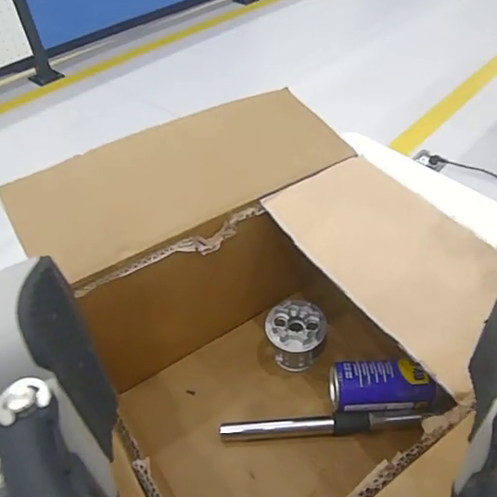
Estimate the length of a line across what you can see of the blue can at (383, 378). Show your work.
Real span ≈ 4.4 cm
Edge pixels: (383, 360), (384, 410)
Apparent span = √((384 - 383)² + (410 - 360)²) = 50 px
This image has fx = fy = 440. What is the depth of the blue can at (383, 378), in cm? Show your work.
Depth = focal length × real span / apparent span = 440 × 4.4 / 50 = 38.7 cm
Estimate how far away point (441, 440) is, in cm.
25.1
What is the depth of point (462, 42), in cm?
245.5
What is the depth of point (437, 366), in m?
0.286
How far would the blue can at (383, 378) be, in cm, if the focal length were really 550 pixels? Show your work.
Depth = focal length × real span / apparent span = 550 × 4.4 / 50 = 48.4 cm
